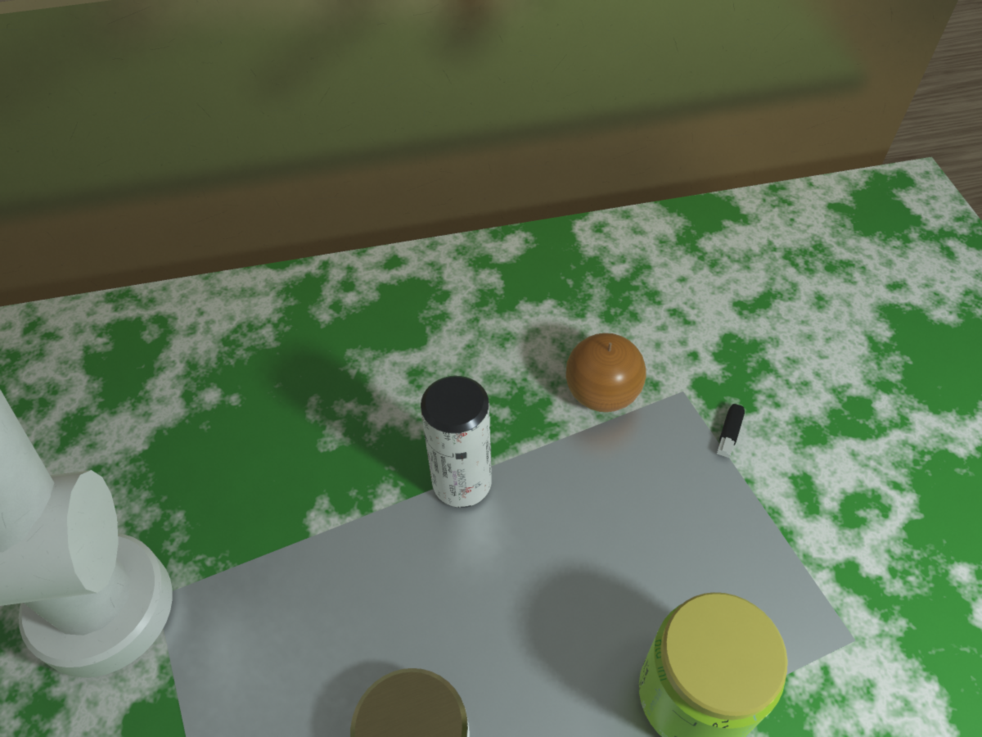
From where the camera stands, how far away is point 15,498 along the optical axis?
52.2 cm

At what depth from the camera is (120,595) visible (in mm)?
649

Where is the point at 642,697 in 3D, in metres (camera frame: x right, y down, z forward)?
(0.114, 0.246, 0.627)

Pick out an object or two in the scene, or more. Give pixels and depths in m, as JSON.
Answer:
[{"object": "plug", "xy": [731, 430], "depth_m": 0.765}]

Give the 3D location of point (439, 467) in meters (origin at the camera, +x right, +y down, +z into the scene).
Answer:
(-0.042, 0.081, 0.686)

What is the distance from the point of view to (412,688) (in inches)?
24.29

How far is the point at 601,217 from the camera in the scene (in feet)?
3.114

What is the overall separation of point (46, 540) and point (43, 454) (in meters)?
0.275

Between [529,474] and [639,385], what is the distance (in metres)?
0.128

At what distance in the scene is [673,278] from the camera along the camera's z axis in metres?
0.894

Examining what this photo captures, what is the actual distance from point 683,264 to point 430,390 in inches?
15.06

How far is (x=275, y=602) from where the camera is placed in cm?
69.3

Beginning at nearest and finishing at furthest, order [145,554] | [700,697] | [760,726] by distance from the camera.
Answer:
[700,697], [760,726], [145,554]

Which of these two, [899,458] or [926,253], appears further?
[926,253]

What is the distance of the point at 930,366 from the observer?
2.696 ft

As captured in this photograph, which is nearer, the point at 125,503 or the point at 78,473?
the point at 78,473

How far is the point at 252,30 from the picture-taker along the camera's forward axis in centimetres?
78.9

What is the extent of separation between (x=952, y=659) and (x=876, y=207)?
510 millimetres
